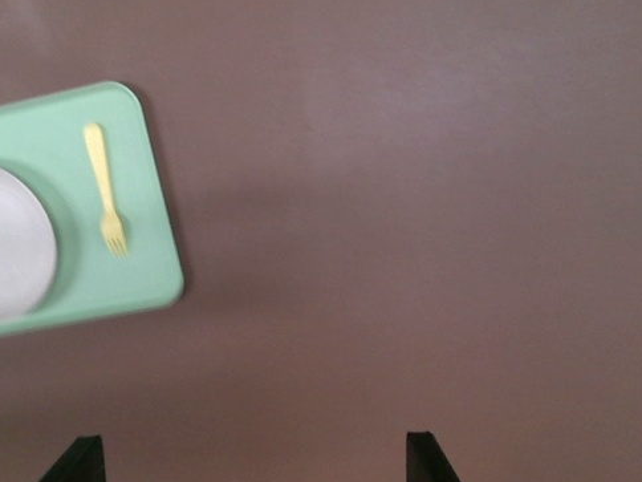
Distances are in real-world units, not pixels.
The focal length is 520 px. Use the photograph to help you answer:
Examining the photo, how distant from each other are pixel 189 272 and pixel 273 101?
22.5cm

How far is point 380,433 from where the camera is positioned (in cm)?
64.9

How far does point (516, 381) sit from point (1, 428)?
0.679m

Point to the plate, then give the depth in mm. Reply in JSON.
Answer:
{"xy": [1, 244], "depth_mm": 609}

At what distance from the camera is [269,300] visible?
2.030ft

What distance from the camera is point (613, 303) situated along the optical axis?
60.8 cm

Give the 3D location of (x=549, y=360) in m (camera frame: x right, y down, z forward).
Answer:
(0.272, 0.143, 0.624)

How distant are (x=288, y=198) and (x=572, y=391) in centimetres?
41.3

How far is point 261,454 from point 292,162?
0.378 meters

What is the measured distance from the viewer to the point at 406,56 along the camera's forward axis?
0.561 m

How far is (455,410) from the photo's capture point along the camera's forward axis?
64.0cm

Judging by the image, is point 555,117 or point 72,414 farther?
point 72,414

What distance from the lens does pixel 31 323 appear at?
0.630 meters

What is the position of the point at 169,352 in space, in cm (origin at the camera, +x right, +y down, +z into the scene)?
(-19.2, 14.1, 63.6)

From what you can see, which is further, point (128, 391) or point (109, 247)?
point (128, 391)

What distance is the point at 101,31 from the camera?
56.3 centimetres

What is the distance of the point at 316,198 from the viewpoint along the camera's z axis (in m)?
0.593

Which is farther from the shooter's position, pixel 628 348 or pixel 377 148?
pixel 628 348
